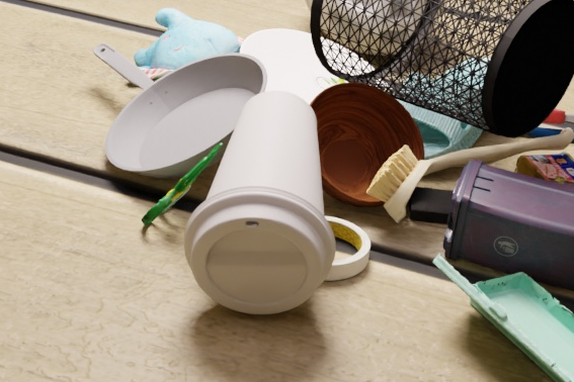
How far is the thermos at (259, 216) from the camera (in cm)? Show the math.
Opposite edges: (262, 92), (262, 313)
Actual size across the view ≈ 20.9 cm
Size in the image = 313 - 92 = 221 px
Focal length ≈ 930 px
Distance = focal length * actual size / size in the image = 930 * 20.9 / 221 = 88.0 cm
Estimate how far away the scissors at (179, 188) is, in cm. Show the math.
Opposite edges: (226, 142), (143, 226)
Actual size across the view ≈ 11.8 cm
Size in the image = sqrt((226 - 143)^2 + (226 - 142)^2) = 118 px
Distance = focal length * actual size / size in the image = 930 * 11.8 / 118 = 93.0 cm
